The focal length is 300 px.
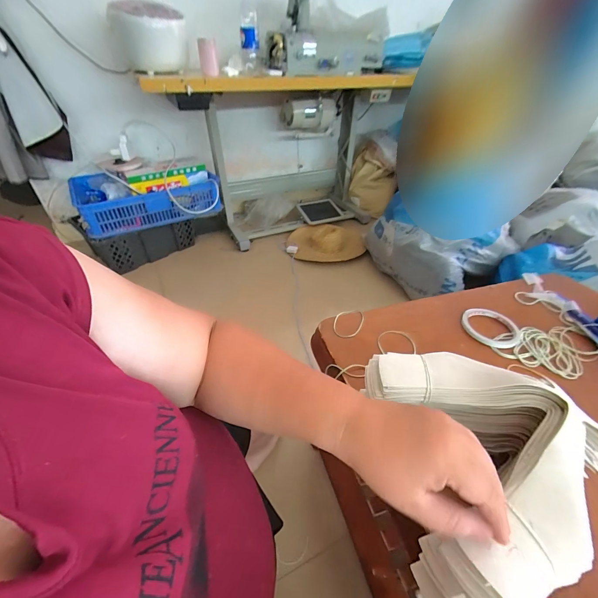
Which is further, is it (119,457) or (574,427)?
(574,427)

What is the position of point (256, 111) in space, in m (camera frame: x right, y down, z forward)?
(-0.221, -0.977, 1.563)

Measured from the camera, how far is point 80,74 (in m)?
1.163

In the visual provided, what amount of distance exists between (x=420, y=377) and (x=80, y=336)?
0.322m

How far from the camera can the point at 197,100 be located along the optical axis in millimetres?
1022

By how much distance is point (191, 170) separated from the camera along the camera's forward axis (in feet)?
4.476

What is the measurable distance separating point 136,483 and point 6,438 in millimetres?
76

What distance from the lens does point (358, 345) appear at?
0.499 meters

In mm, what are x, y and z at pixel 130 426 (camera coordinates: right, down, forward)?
(-111, 84, 199)

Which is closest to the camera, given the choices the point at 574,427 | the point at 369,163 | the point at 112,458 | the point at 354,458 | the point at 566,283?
the point at 112,458

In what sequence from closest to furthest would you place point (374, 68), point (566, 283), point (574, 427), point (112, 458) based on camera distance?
point (112, 458) → point (574, 427) → point (566, 283) → point (374, 68)

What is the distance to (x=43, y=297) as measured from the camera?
188 mm

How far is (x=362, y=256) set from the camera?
145.7 cm

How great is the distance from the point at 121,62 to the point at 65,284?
135.4 cm

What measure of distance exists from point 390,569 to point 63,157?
5.773 feet

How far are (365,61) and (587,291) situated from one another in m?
1.247

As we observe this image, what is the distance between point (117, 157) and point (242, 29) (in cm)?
72.6

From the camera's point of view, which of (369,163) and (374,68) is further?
(369,163)

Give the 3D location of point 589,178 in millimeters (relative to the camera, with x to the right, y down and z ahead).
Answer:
(1441, -598, 1489)

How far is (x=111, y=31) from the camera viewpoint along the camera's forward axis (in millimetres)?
1029

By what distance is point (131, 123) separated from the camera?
128.5 cm

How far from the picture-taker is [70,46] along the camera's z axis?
111.1 cm

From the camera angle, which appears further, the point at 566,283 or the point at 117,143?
the point at 117,143
